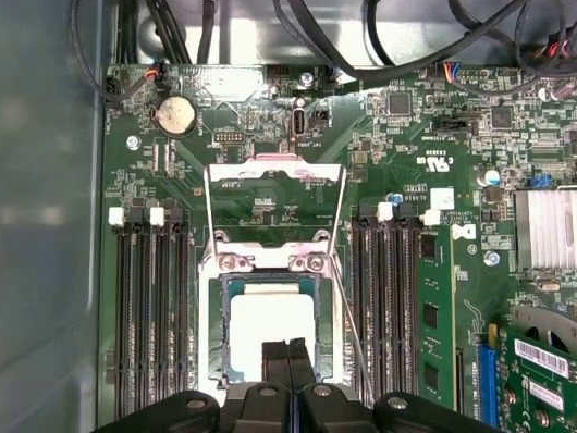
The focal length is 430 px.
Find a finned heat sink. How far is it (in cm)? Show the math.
Location: (564, 231)
Edges: (561, 189), (564, 269)
Span in pixels = sqrt((564 - 561)**2 + (269 - 189)**2) = 80 px
Actual span ~ 4.2 cm
Depth = focal length * actual span / span in pixels = 430 * 4.2 / 80 = 22.6 cm
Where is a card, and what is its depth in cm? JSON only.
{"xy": [556, 378], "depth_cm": 17.6}
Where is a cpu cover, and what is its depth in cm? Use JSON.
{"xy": [274, 205], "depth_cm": 23.4}
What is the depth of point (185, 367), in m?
0.22
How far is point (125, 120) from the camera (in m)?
0.24
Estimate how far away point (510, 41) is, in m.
0.24
